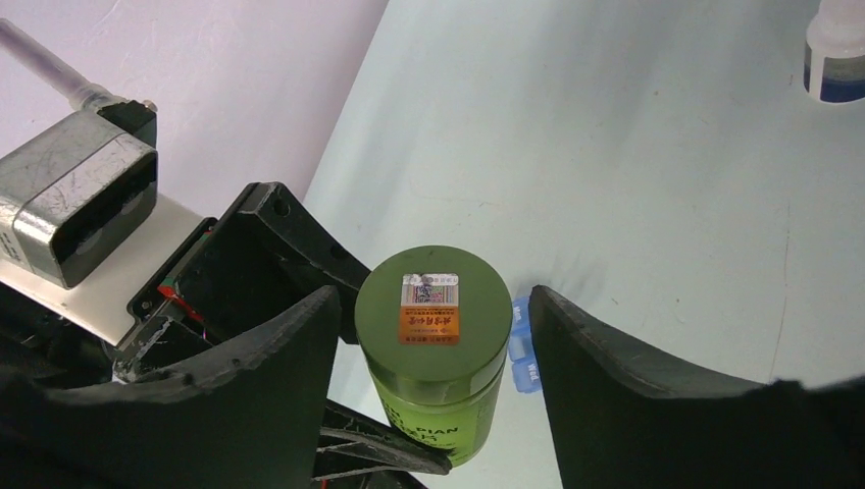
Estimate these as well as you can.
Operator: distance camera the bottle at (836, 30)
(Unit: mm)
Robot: 287
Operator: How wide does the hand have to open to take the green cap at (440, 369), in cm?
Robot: 4.6
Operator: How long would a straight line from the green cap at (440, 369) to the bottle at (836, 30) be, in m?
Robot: 0.356
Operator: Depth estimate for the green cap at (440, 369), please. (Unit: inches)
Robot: 4.8
